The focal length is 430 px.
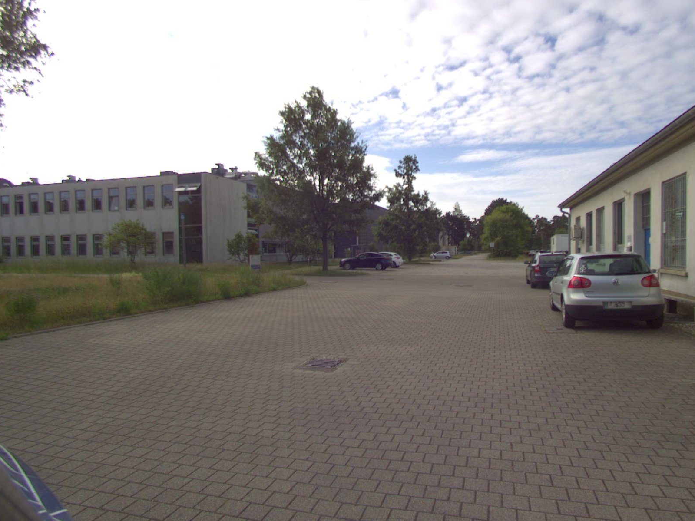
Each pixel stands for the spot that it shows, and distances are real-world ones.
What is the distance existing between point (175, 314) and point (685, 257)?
1223 cm

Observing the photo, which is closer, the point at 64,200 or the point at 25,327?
the point at 25,327

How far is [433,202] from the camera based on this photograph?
56.4 m

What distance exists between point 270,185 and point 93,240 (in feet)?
76.1

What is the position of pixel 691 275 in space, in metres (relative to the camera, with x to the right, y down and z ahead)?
(7.75, 0.34, 9.41)

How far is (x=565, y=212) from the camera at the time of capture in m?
25.2

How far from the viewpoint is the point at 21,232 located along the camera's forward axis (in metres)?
43.4

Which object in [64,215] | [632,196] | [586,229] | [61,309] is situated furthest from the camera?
[64,215]

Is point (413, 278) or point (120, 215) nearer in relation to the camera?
point (413, 278)

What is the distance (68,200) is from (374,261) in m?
28.9

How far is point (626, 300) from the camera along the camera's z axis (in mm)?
7670

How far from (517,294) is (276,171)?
1799cm

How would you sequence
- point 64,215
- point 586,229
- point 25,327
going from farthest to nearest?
1. point 64,215
2. point 586,229
3. point 25,327

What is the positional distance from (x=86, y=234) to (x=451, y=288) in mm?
35938

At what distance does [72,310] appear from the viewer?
9.71 m

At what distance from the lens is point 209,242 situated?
1441 inches

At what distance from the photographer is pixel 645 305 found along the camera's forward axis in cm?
751

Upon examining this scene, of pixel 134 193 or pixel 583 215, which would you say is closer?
pixel 583 215

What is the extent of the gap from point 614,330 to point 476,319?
278 centimetres

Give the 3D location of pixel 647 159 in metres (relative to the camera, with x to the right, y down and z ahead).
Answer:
(8.68, -2.83, 12.15)

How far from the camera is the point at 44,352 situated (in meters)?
6.80

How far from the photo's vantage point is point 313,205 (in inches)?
1080

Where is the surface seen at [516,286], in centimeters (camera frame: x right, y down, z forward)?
(751, 112, 1887)
